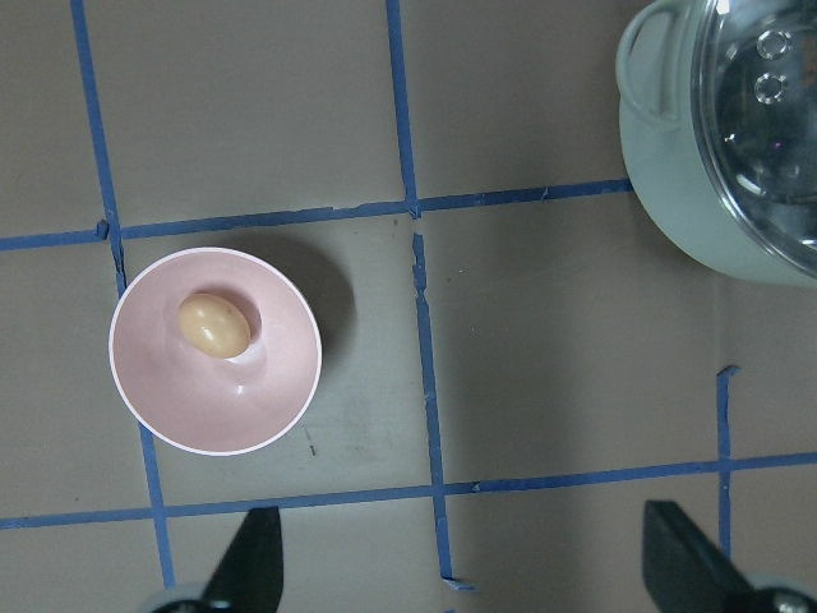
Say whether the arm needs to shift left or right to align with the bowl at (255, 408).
Left.
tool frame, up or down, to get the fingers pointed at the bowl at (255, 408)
Down.
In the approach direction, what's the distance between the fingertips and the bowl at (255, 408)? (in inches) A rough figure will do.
12 inches.
